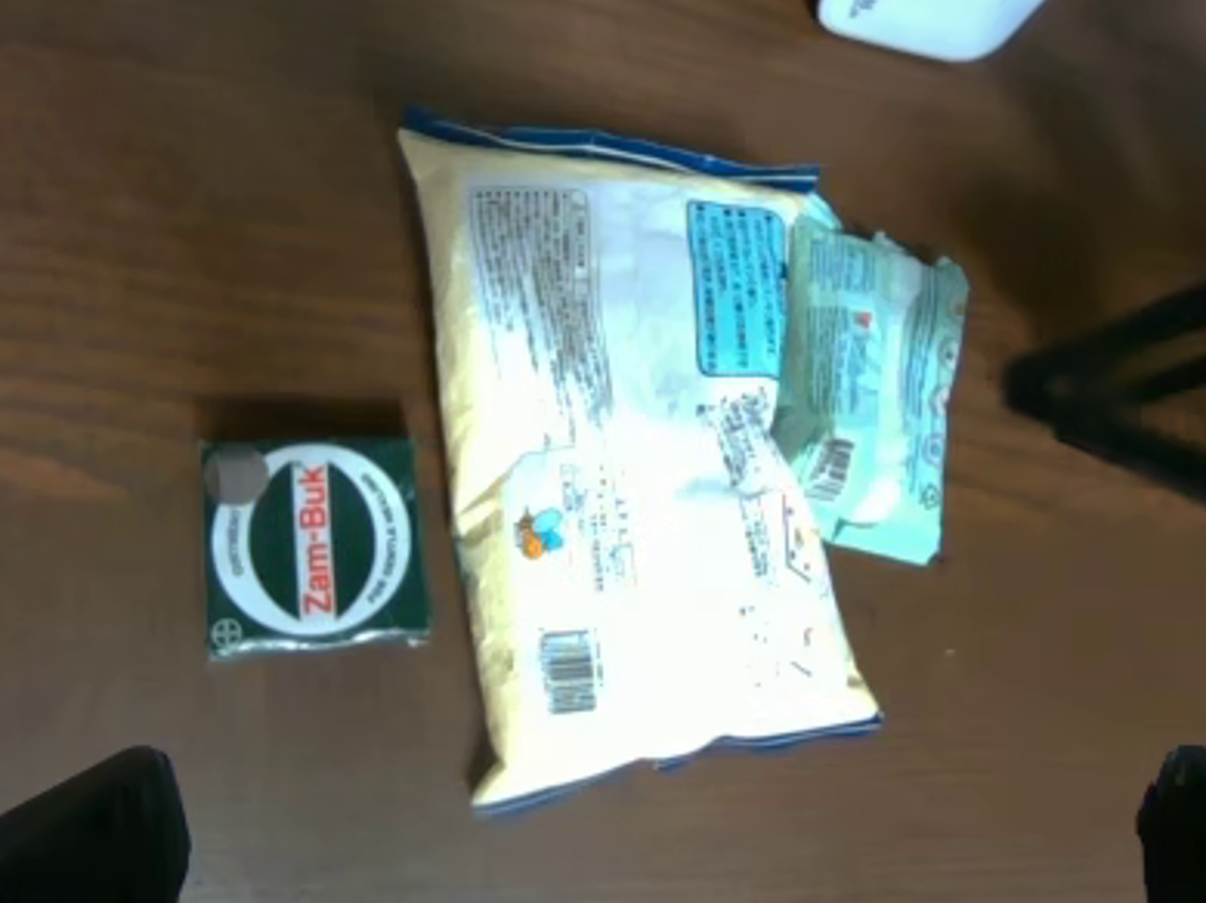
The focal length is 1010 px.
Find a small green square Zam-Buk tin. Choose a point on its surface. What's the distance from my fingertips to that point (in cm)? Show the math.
Where the fingertips would meet: at (645, 809), depth: about 9.5 cm
Small green square Zam-Buk tin: at (313, 499), depth: about 29.4 cm
Ahead = object depth - fingertip depth = 29.4 - 9.5 = 19.9 cm
Right of the fingertips: about -9.9 cm
Down from the fingertips: about -2.0 cm
Total distance = sqrt(ahead^2 + right^2 + down^2) = sqrt(19.9^2 + (-9.9)^2 + (-2.0)^2) = 22.3 cm
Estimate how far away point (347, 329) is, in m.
0.331
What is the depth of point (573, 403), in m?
0.302
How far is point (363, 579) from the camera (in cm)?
29.5
